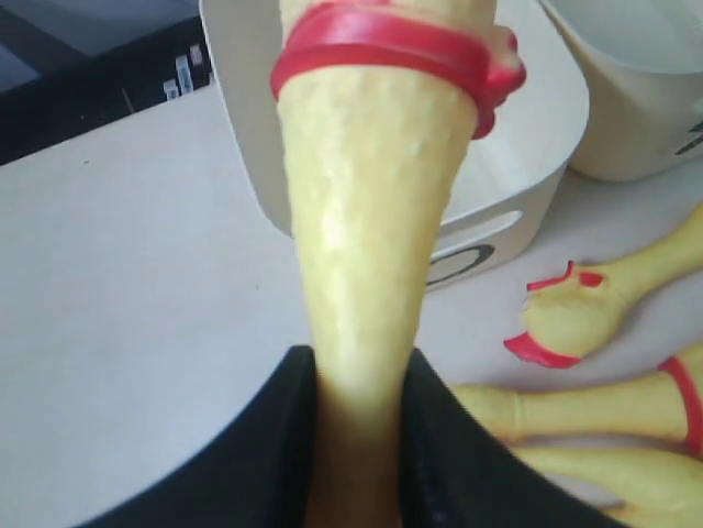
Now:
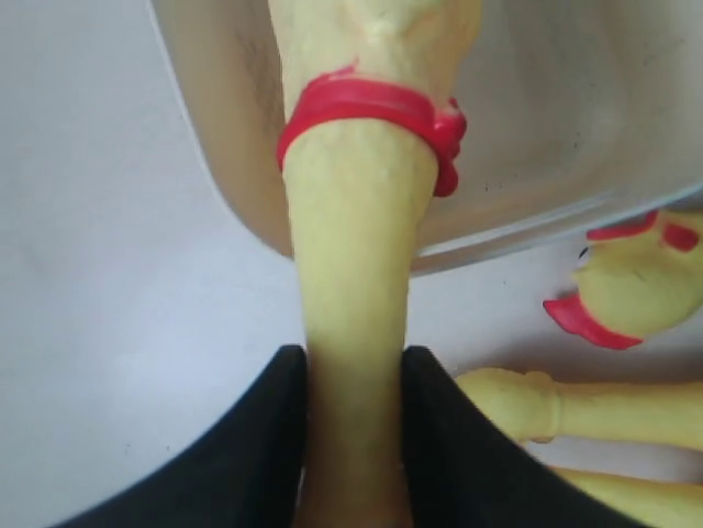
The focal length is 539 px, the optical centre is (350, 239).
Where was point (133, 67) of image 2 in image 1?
[197, 204]
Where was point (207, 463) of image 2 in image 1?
on the gripper
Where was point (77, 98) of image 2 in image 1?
[154, 227]
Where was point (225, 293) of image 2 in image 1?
[255, 361]
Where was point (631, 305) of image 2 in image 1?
[564, 329]
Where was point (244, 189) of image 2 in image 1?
[282, 214]
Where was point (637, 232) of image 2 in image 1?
[561, 280]
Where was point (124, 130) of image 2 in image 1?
[186, 246]
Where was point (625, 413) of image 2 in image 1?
[572, 408]
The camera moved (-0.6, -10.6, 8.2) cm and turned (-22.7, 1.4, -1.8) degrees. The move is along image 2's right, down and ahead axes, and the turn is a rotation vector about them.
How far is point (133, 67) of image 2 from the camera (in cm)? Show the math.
Same point in image 1: (197, 204)
Lens distortion: small
Without the rotation = (197, 204) rotated by (22.7, -1.4, 1.8) degrees = (169, -36)
Shift in y = -36 - 67 = -103 px
Pixels from centre = -36 - 239 = -275 px
Depth = (focal length * move down - pixels from centre * move ahead) / shift = (539 * (-10.6) - (-275) * 8.2) / (-103) = (-5713.4 - (-2255)) / (-103) = -3458.4 / (-103) = 33.6 cm
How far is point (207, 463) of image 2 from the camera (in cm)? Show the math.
Same point in image 1: it moves with the camera, so can't triangulate
Depth by eye ≈ 7.3 cm
